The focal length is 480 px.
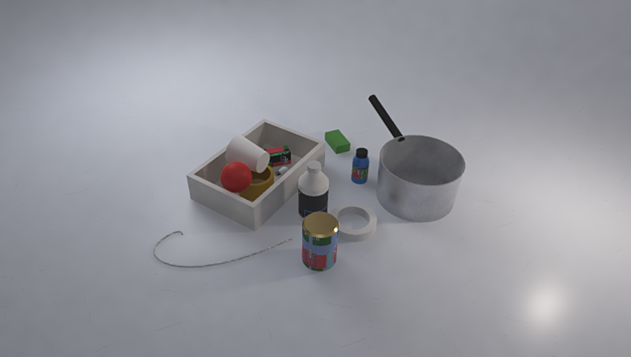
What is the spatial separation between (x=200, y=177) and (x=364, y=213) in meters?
0.403

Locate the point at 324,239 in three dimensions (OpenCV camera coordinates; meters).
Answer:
(0.017, 0.121, 0.955)

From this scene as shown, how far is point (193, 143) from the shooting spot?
136.7cm

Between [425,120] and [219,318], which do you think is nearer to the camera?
[219,318]

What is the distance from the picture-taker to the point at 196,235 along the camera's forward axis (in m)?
1.092

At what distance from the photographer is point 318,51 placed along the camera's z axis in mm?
1848

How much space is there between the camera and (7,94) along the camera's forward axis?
1.550 metres

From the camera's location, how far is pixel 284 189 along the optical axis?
115.3cm

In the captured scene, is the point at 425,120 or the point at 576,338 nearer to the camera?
the point at 576,338

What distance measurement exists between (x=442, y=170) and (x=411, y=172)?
8.3 cm

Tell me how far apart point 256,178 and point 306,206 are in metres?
0.212

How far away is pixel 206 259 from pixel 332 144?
19.67 inches

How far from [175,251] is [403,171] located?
61.2cm

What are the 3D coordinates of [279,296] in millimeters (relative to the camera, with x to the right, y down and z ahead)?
(-72, 236, 969)

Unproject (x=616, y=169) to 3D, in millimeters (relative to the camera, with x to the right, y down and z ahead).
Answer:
(820, -25, 1320)

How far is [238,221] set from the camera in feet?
3.677

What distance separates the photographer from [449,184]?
1077 millimetres

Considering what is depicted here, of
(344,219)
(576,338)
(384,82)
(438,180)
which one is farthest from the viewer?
(384,82)

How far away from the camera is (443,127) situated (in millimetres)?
1460

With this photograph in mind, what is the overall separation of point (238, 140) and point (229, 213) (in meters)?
0.178

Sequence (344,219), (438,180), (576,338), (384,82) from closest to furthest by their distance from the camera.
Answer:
(576,338) → (344,219) → (438,180) → (384,82)

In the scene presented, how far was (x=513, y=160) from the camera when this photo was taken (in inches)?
52.78
